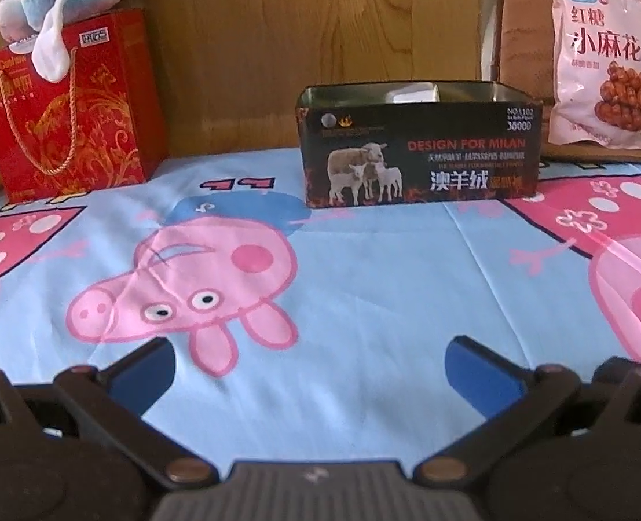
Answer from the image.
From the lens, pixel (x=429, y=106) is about 0.300m away.
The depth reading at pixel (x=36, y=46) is 0.316m.
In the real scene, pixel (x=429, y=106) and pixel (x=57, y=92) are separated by 0.375m, point to point.
